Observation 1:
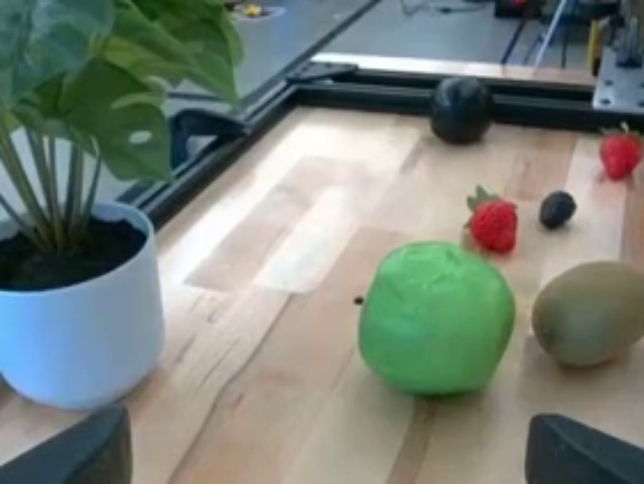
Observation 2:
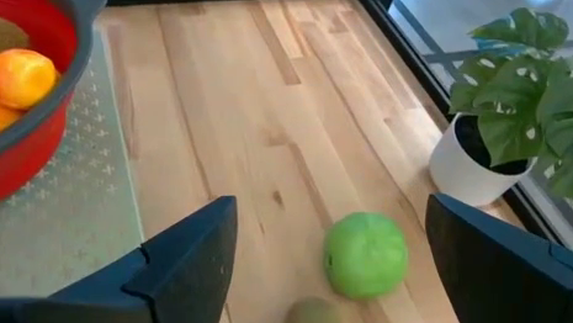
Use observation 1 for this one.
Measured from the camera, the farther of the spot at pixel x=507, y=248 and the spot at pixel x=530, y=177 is the spot at pixel x=530, y=177.
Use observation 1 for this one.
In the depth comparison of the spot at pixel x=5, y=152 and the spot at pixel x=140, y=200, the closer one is the spot at pixel x=5, y=152.
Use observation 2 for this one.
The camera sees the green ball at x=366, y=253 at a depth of thirty-four centimetres.
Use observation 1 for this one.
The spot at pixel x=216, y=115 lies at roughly sixty-six centimetres from the camera.
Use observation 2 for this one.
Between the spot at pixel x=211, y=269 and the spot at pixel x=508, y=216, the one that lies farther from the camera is the spot at pixel x=508, y=216.
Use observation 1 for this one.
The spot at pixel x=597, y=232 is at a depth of fifty-four centimetres.
